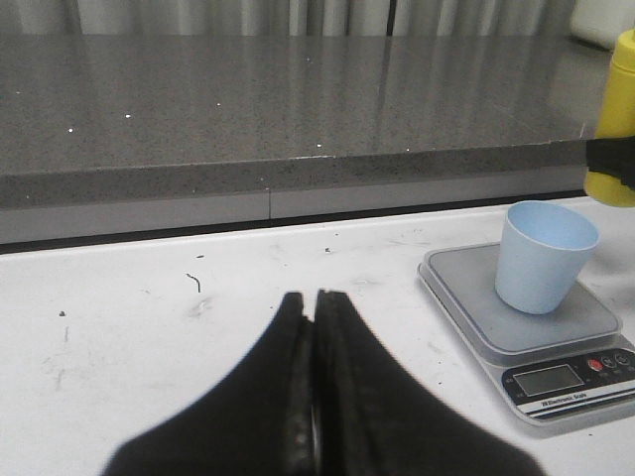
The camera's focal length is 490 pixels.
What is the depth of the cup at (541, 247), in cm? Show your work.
Actual size ≈ 10.1 cm
Opposite edges: (512, 307), (562, 206)
Size in the image = √((562 - 512)² + (307 - 206)²) = 113 px
Distance from the camera = focal length · actual size / size in the image = 490 · 10.1 / 113 = 43.8 cm
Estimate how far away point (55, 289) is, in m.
0.50
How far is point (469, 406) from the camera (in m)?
0.40
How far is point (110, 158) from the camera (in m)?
0.54
